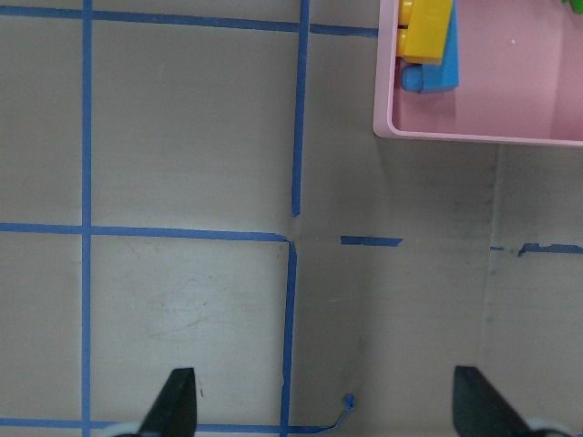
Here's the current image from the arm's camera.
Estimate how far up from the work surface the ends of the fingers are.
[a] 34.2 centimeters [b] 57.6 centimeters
a
